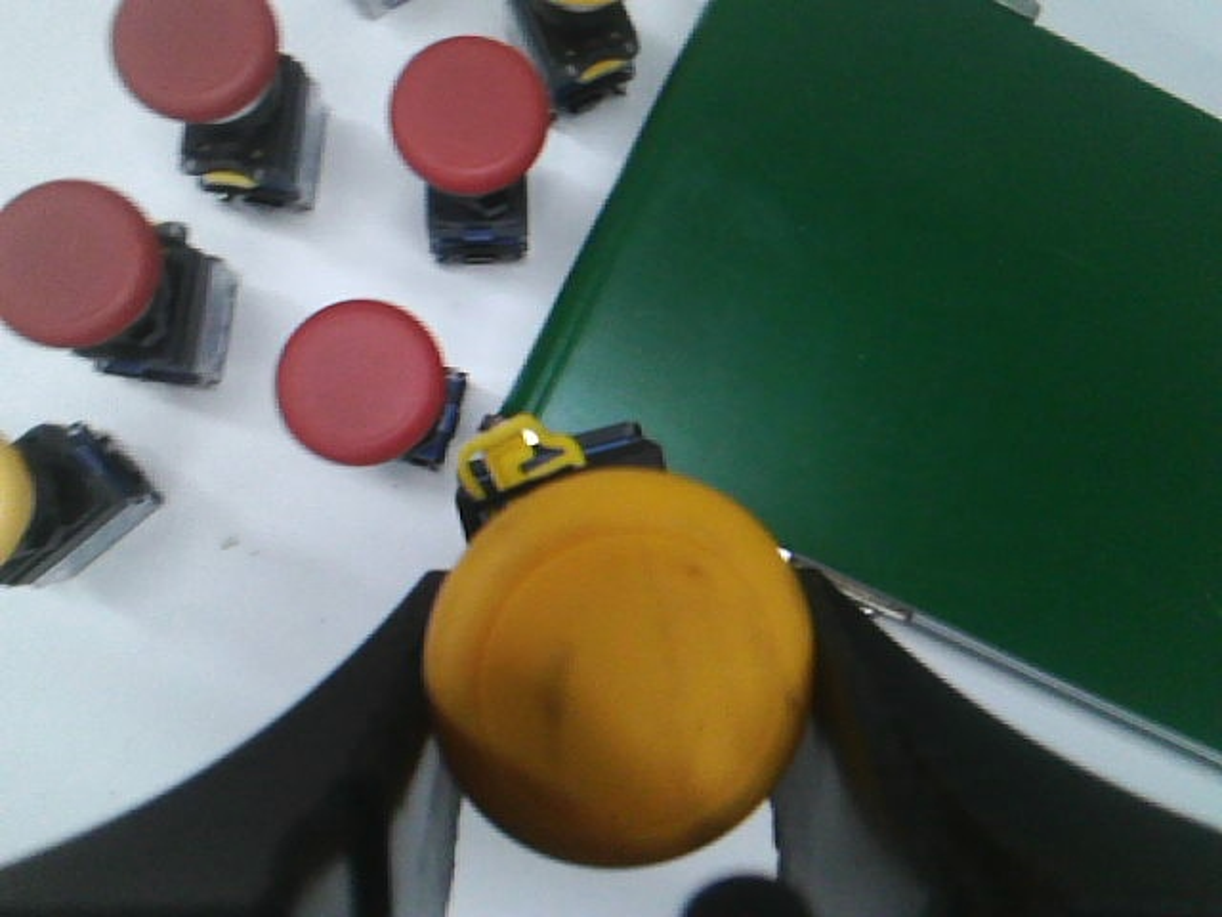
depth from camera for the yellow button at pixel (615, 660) 0.091 m
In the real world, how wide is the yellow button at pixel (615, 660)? 0.040 m
